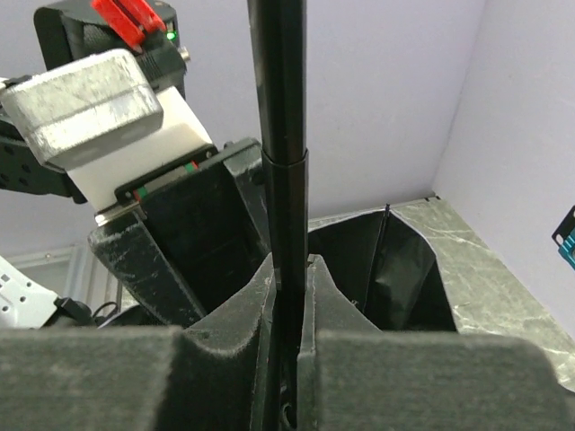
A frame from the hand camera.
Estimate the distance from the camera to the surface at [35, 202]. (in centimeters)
71.6 cm
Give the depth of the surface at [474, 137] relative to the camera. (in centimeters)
78.0 cm
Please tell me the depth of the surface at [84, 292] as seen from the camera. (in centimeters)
69.8 cm
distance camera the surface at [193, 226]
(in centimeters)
17.7 cm
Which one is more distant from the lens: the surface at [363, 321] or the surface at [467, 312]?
the surface at [467, 312]
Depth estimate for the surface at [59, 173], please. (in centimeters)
24.4 cm
